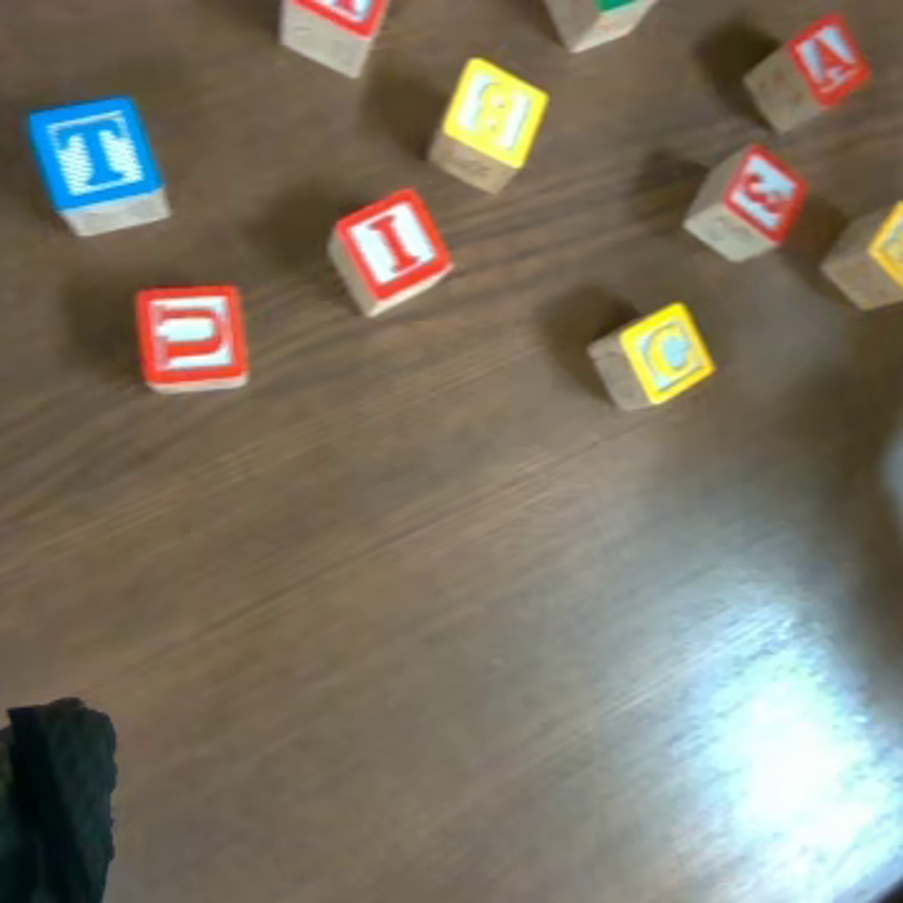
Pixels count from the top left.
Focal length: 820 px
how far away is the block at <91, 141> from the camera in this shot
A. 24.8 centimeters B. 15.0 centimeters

A. 24.8 centimeters

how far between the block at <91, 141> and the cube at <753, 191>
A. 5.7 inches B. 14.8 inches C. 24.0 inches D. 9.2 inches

D. 9.2 inches

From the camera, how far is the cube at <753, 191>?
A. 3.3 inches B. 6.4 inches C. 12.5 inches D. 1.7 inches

C. 12.5 inches

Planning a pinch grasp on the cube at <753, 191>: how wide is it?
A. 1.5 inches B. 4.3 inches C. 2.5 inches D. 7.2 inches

A. 1.5 inches

